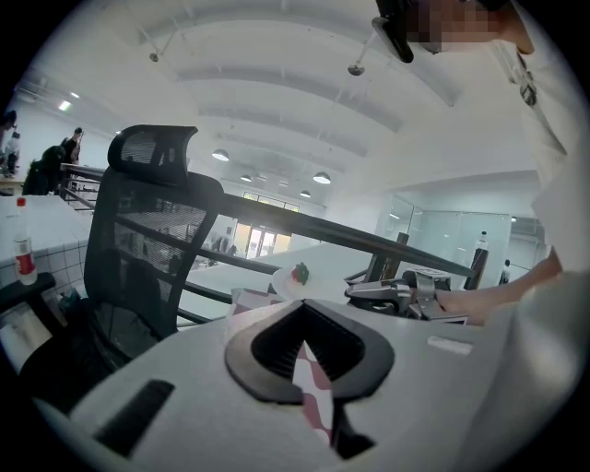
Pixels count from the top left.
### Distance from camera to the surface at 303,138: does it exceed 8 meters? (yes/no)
No.

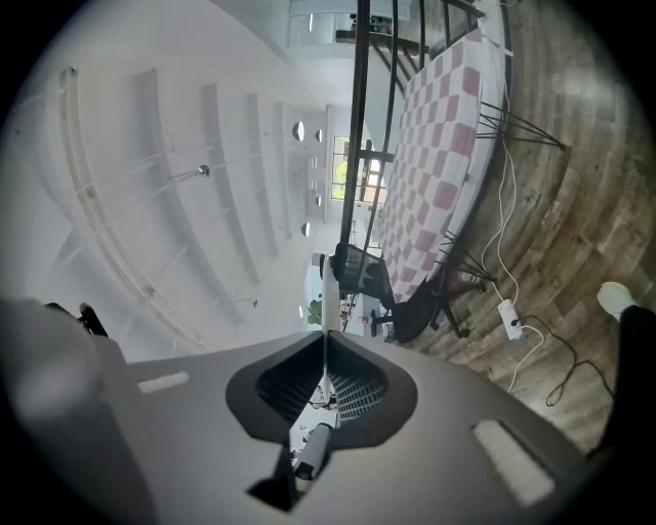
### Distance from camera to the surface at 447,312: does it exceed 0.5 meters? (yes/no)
Yes.

